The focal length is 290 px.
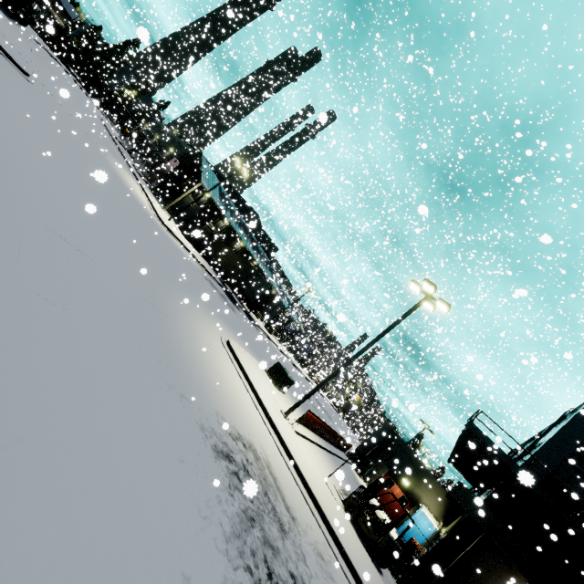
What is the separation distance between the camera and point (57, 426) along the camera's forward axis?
3.72 meters

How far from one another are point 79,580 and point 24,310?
3.74m

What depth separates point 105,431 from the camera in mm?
4352

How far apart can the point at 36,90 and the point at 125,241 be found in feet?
46.1

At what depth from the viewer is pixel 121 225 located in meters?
13.5

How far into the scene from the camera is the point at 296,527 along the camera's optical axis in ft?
25.6

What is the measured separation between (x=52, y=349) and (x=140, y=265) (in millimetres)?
7891

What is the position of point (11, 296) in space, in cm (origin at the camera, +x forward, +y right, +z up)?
(455, -437, -6)

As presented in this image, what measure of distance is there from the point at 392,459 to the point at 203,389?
24.3 meters

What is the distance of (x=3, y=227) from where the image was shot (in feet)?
18.2

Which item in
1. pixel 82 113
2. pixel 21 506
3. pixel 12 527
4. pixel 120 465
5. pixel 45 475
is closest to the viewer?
pixel 12 527

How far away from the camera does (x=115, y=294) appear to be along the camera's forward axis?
7.89 meters

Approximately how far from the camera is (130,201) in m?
20.3

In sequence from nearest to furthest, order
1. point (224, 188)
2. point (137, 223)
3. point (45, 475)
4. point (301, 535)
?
point (45, 475) → point (301, 535) → point (137, 223) → point (224, 188)

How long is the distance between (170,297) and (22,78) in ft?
54.2

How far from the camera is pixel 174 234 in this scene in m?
27.2

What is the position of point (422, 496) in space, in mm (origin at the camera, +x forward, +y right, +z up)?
(24125, 10743, -16925)

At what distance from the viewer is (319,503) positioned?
10031 mm

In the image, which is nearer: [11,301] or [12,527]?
[12,527]

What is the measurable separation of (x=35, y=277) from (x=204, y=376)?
5.51 metres

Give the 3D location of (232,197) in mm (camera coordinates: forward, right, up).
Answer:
(42875, -8776, 13867)

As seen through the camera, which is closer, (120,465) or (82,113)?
(120,465)

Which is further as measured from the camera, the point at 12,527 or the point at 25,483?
the point at 25,483
